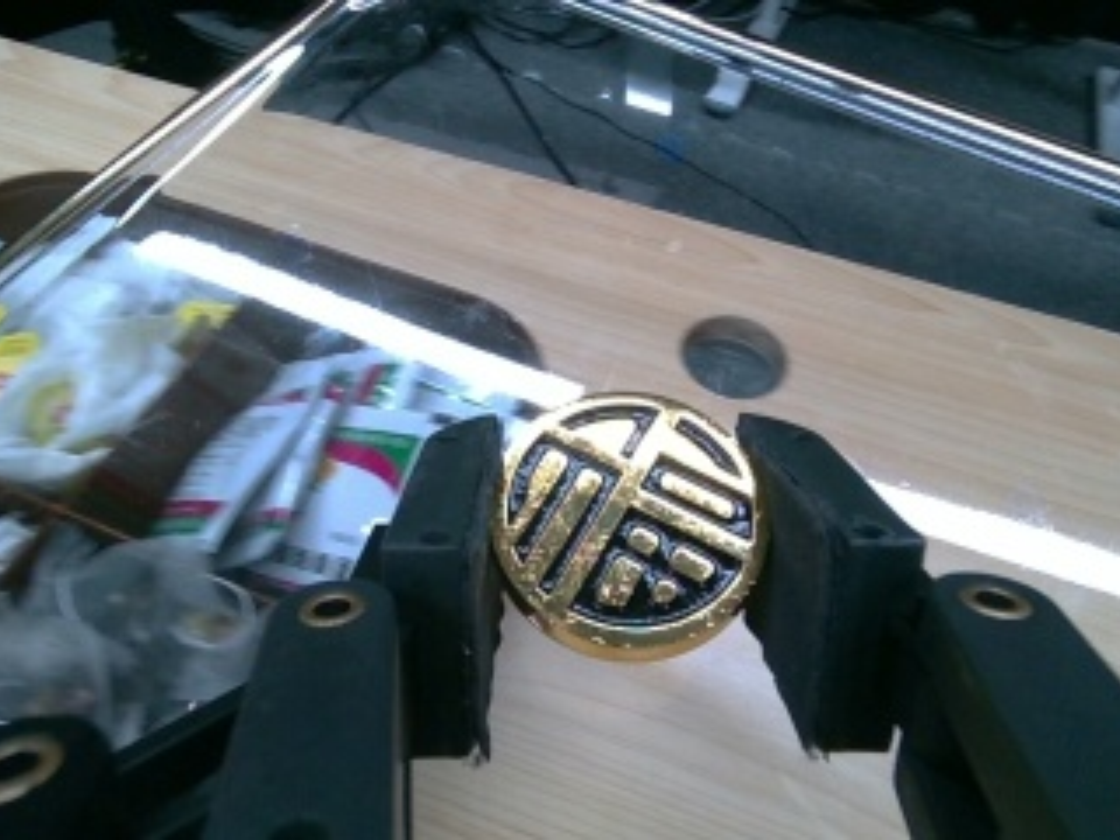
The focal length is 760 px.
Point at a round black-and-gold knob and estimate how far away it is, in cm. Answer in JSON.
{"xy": [628, 512], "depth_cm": 8.7}
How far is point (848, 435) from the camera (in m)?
0.328
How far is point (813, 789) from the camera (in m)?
0.248
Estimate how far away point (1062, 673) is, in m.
0.058
